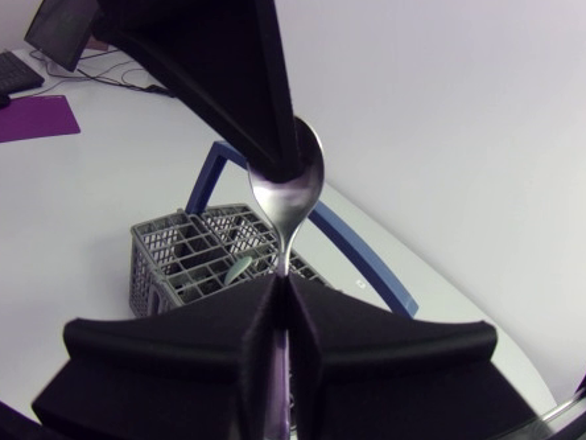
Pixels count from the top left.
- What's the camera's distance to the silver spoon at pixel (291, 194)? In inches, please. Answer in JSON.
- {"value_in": 4.3}
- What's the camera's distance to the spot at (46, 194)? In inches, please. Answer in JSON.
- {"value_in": 13.8}
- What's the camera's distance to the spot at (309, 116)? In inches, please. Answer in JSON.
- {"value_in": 32.5}
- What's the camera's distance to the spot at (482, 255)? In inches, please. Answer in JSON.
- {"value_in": 24.7}
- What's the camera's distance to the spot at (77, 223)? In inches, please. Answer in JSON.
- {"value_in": 13.6}
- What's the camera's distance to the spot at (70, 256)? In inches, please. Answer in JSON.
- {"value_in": 12.0}
